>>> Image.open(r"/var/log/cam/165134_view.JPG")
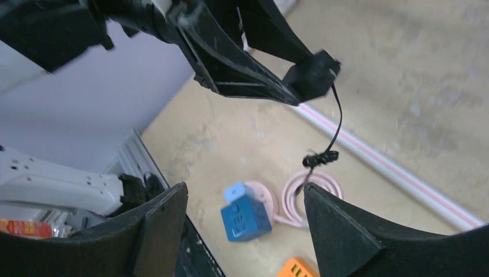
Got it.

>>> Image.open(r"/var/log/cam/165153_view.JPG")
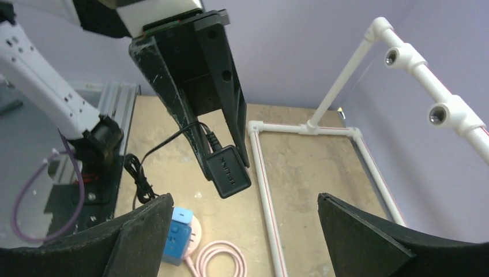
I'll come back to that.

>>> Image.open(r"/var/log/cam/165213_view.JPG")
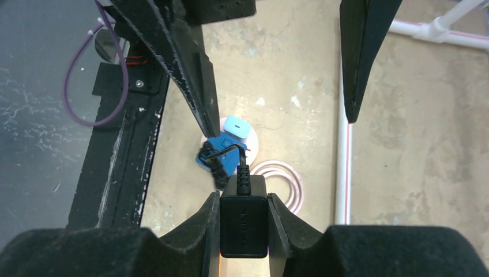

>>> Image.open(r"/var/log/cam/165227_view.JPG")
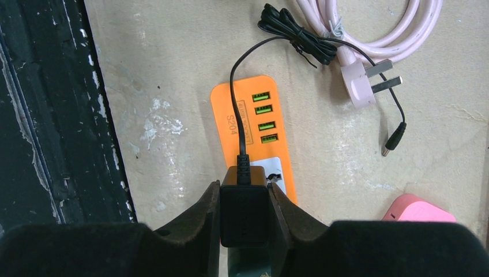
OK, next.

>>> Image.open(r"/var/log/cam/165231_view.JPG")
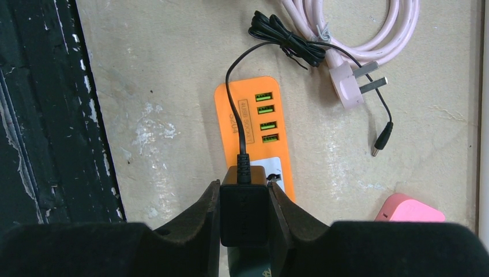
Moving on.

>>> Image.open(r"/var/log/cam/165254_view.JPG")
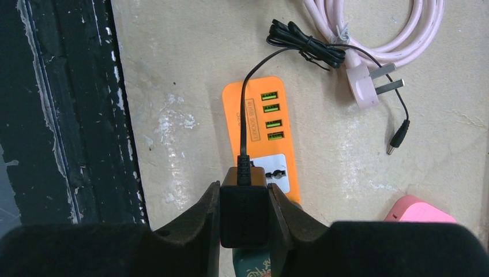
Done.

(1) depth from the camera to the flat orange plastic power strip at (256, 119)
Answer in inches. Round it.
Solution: 8 inches
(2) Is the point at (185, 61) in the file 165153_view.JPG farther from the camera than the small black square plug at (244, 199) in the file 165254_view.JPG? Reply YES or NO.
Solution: YES
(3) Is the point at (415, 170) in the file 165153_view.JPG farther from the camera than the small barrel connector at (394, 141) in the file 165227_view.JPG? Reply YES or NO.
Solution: YES
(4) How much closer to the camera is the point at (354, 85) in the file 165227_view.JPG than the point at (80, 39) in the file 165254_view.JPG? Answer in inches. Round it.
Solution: 1 inch
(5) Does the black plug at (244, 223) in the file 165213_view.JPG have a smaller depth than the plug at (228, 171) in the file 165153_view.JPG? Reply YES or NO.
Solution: YES
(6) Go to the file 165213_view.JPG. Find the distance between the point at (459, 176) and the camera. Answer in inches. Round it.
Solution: 20 inches
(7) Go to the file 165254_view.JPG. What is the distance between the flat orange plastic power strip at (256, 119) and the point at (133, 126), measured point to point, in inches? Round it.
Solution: 4 inches
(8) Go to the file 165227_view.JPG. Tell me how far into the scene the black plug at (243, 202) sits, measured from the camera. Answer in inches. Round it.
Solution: 5 inches
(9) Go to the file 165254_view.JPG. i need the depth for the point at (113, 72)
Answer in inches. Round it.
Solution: 8 inches
